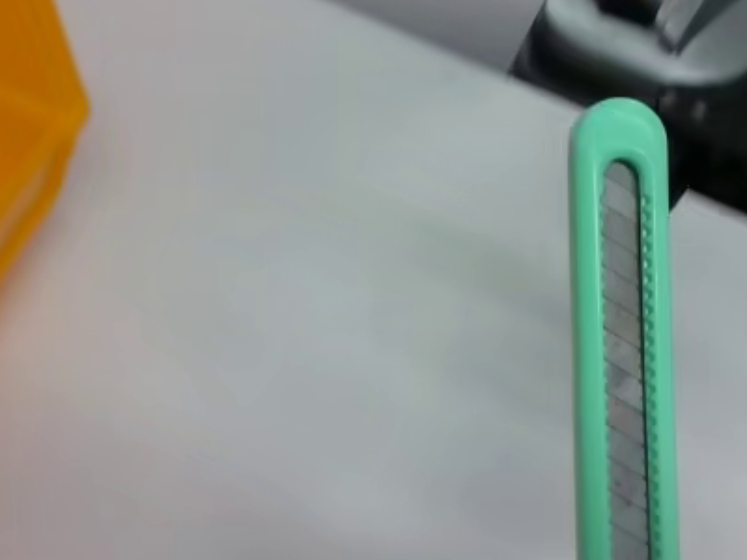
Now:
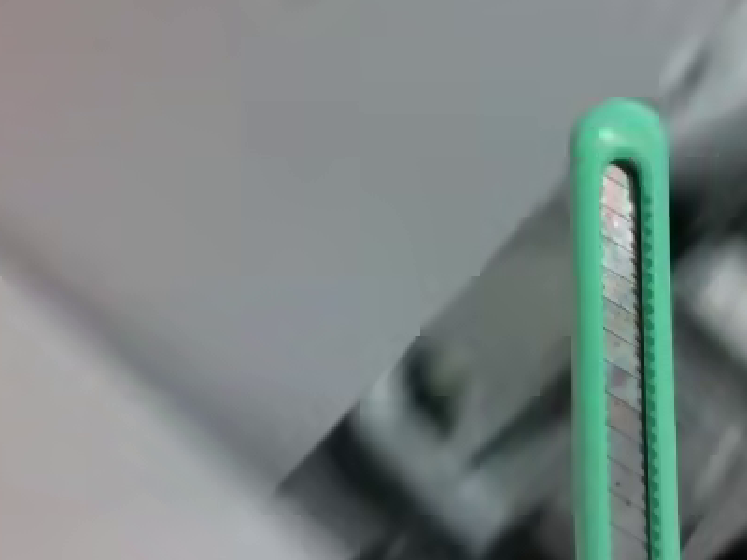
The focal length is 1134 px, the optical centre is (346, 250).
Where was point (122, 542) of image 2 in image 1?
[378, 149]
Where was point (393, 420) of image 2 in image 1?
[589, 23]
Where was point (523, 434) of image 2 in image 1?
out of view
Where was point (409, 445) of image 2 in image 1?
[613, 42]
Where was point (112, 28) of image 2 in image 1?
out of view
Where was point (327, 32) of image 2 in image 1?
out of view
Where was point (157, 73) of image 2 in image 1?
out of view
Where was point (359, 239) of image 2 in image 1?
out of view
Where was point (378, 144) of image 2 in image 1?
out of view
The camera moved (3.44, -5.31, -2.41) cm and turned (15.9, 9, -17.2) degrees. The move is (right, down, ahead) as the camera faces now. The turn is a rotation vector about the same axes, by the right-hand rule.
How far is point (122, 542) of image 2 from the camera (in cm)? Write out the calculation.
In image 1: (378, 149)
Lens distortion: small
Corrected for the turn = (378, 149) rotated by (-15.9, -9, 17.2) degrees = (181, 450)
Shift in y = 450 - 542 = -92 px
Pixels from centre = 450 - 250 = 200 px
Depth = (focal length × move down - pixels from centre × move ahead) / shift = (1134 × (-5.31) - 200 × (-2.41)) / (-92) = (-6021.54 - (-482)) / (-92) = -5539.54 / (-92) = 60.2 cm
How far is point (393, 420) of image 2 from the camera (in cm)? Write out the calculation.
In image 1: (589, 23)
Lens distortion: small
Corrected for the turn = (589, 23) rotated by (-15.9, -9, 17.2) degrees = (415, 391)
Shift in y = 391 - 420 = -29 px
Pixels from centre = 391 - 250 = 141 px
Depth = (focal length × move down - pixels from centre × move ahead) / shift = (1134 × (-5.31) - 141 × (-2.41)) / (-29) = (-6021.54 - (-339.81)) / (-29) = -5681.73 / (-29) = 195.9 cm
